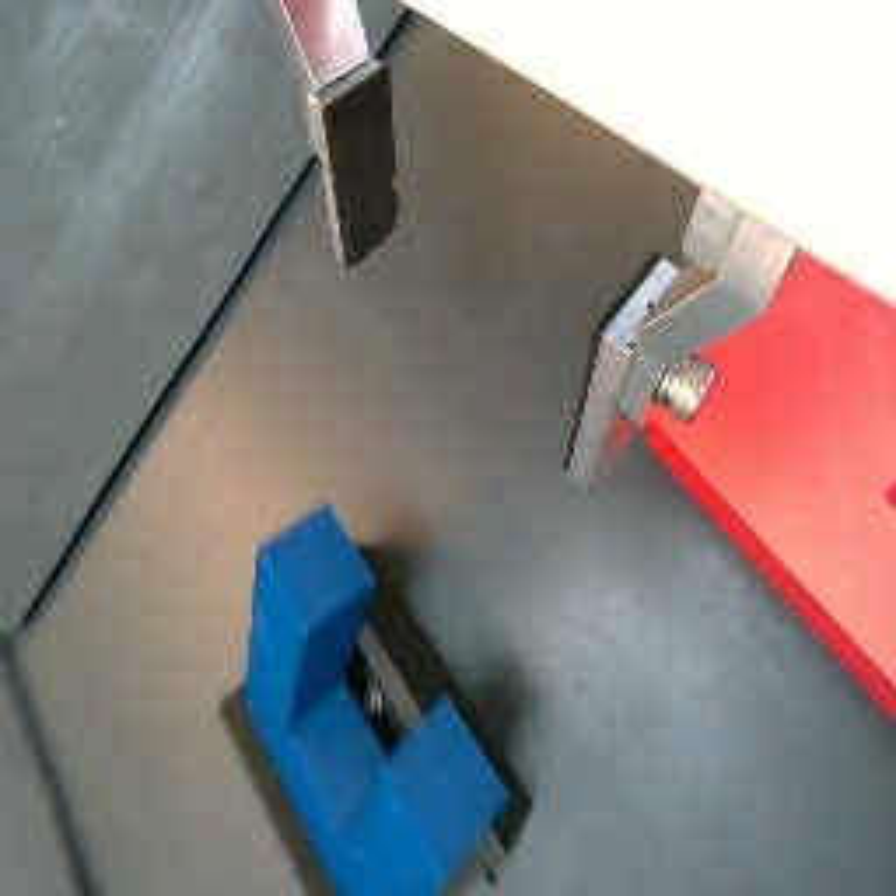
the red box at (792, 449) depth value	171 mm.
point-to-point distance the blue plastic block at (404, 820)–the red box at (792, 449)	148 mm.
